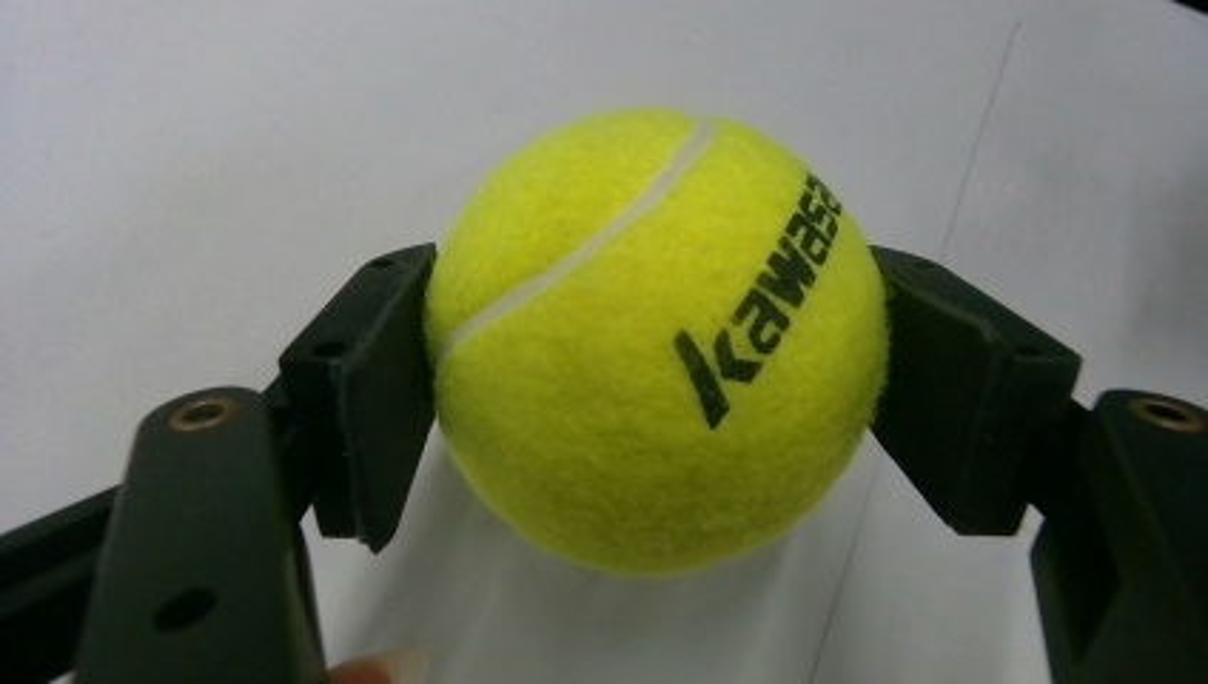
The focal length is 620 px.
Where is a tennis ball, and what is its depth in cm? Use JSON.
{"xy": [659, 337], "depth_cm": 7.2}
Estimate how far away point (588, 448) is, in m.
0.075
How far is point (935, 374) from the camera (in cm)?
8.7
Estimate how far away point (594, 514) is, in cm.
7.8
